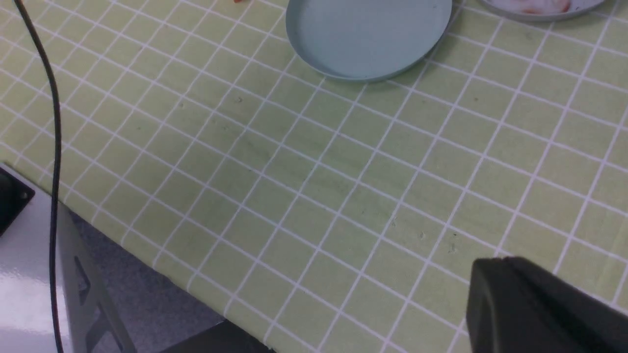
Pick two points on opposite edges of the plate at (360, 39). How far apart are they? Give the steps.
Real size ≈ 16.7 cm
Edge pixels: (289, 40), (437, 40)
Size in pixels = 437 − 289 = 148 px
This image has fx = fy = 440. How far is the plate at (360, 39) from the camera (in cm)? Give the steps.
Distance = focal length × real size / size in pixels = 440 × 16.7 / 148 = 49.6 cm
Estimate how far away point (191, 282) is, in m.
0.448
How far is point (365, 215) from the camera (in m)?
0.436
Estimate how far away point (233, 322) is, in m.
0.427
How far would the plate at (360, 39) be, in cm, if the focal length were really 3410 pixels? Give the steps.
Distance = focal length × real size / size in pixels = 3410 × 16.7 / 148 = 384.8 cm
